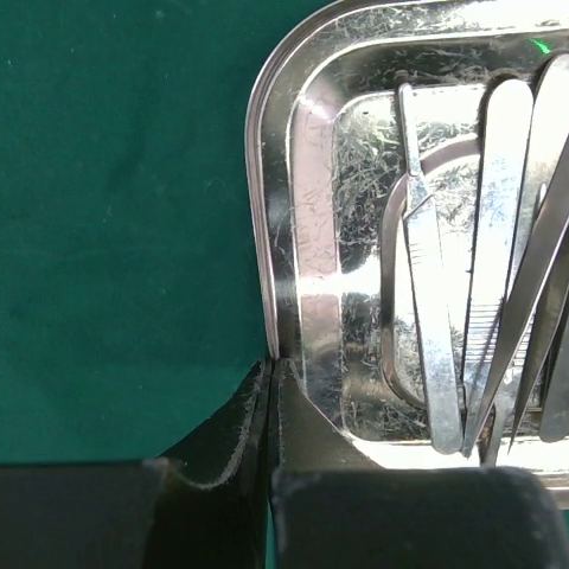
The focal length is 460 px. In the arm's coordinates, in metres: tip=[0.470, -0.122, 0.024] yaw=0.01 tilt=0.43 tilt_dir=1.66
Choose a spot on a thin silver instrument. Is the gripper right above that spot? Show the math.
Thin silver instrument: at (511, 101)
Where the gripper would land: (277, 357)
Error right in the picture ≈ 0.061 m
Error up in the picture ≈ 0.079 m
Picture right, in the arm's axes = (cos(yaw), sin(yaw)) = (cos(0.01), sin(0.01)) = (1.000, 0.010)
Picture up, in the arm's axes = (-sin(yaw), cos(yaw)) = (-0.010, 1.000)
Move = error right · picture right + error up · picture up = 0.061 · (1.000, 0.010) + 0.079 · (-0.010, 1.000) = (0.060, 0.080) m
Target = tip + move = (0.470, -0.122) + (0.060, 0.080) = (0.530, -0.042) m
Length of the move = √(0.060² + 0.080²) = 0.100 m
Lined up (within 0.02 m)? 0.100 ≥ 0.02, so no
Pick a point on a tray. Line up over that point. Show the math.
Tray: at (324, 153)
Where the gripper would land: (277, 357)
Error right in the picture ≈ 0.013 m
Error up in the picture ≈ 0.066 m
Picture right, in the arm's axes = (cos(yaw), sin(yaw)) = (cos(0.01), sin(0.01)) = (1.000, 0.010)
Picture up, in the arm's axes = (-sin(yaw), cos(yaw)) = (-0.010, 1.000)
Move = error right · picture right + error up · picture up = 0.013 · (1.000, 0.010) + 0.066 · (-0.010, 1.000) = (0.012, 0.066) m
Target = tip + move = (0.470, -0.122) + (0.012, 0.066) = (0.482, -0.056) m
Length of the move = √(0.012² + 0.066²) = 0.067 m
Lined up to begin with (within 0.02 m)? 0.067 ≥ 0.02, so no
